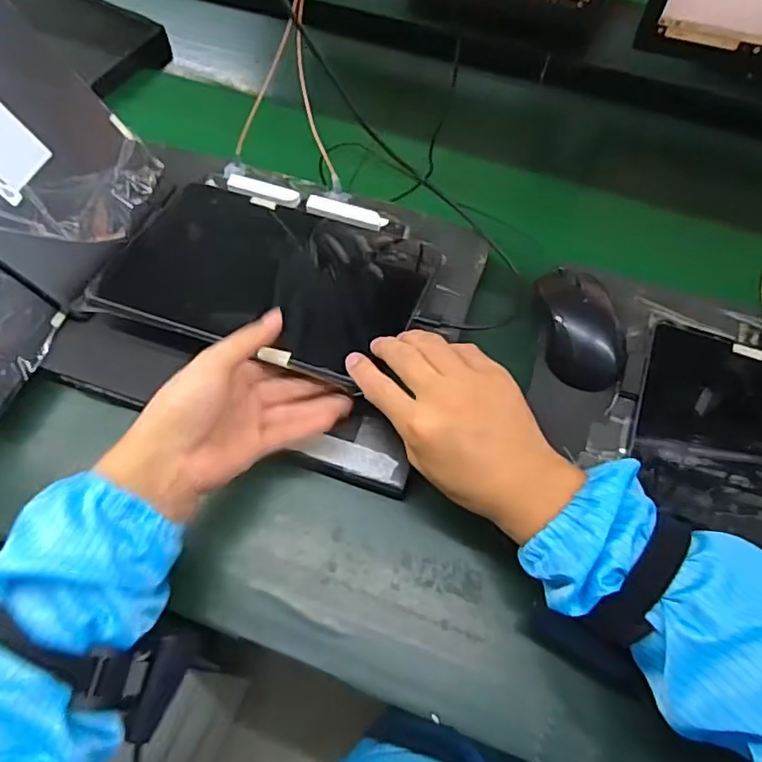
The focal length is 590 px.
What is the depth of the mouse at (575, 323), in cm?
49.1
